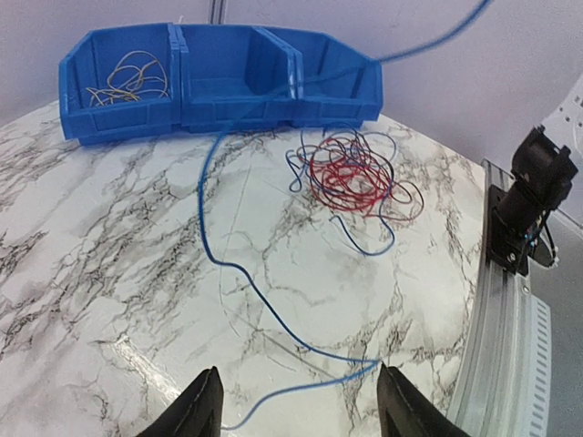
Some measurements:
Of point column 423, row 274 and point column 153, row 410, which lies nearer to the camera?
Point column 153, row 410.
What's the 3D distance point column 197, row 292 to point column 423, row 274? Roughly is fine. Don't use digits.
Eight inches.
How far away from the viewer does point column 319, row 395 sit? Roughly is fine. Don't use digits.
Eight inches.
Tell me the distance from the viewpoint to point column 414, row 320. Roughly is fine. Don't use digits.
Ten inches.
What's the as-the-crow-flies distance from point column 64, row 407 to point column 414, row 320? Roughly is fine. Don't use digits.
Eleven inches.
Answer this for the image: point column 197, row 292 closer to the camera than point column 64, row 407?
No.
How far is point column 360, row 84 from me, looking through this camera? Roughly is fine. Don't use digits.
Nineteen inches.
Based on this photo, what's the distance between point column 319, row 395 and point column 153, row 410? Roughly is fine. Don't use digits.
Four inches.
